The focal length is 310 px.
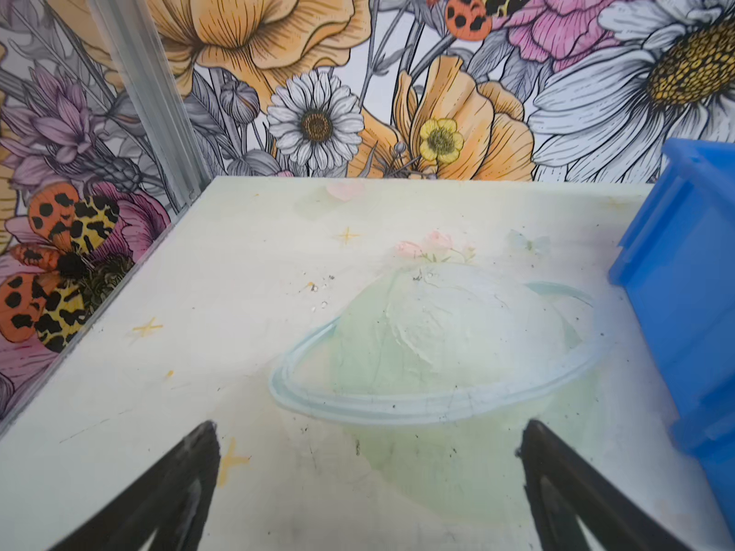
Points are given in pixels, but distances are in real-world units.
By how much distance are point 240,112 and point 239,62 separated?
57 mm

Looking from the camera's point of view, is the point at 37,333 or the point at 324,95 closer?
the point at 37,333

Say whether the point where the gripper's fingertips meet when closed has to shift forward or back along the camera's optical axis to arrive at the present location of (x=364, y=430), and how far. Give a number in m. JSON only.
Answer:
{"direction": "forward", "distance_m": 0.109}

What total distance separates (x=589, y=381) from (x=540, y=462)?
6.99 inches

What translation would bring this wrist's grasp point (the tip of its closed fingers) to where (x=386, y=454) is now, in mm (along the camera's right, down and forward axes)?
(11, 55, 99)

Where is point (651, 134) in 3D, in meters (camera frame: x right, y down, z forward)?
(0.359, -0.166, 0.379)

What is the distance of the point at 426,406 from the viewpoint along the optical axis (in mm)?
214

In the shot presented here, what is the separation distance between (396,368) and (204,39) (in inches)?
16.53

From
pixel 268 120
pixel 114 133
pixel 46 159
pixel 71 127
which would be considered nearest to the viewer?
pixel 46 159

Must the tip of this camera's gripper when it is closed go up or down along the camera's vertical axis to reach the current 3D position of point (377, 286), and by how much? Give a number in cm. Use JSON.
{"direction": "up", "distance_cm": 3.9}

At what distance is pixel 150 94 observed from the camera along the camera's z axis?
38.4 centimetres

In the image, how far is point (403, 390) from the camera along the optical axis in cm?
22.2

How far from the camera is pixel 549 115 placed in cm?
37.7

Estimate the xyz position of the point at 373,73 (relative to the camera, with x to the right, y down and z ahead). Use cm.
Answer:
(0.7, -23.2, 37.4)

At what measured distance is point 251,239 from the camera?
353 millimetres

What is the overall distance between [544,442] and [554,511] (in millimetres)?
16

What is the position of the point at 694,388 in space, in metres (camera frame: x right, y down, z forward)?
(0.195, 0.063, 0.181)

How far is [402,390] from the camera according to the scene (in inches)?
8.76

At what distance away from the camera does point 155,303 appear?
28.9 centimetres

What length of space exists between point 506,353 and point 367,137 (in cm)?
31.9

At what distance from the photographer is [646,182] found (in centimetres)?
42.0

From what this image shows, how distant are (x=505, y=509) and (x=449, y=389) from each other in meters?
0.069

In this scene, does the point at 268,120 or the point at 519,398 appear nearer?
the point at 519,398

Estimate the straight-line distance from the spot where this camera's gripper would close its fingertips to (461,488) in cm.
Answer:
12.1

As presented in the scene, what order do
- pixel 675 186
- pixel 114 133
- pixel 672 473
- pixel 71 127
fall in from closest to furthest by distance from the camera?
pixel 672 473
pixel 675 186
pixel 71 127
pixel 114 133

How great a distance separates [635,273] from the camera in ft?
0.843

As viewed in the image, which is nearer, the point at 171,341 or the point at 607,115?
the point at 171,341
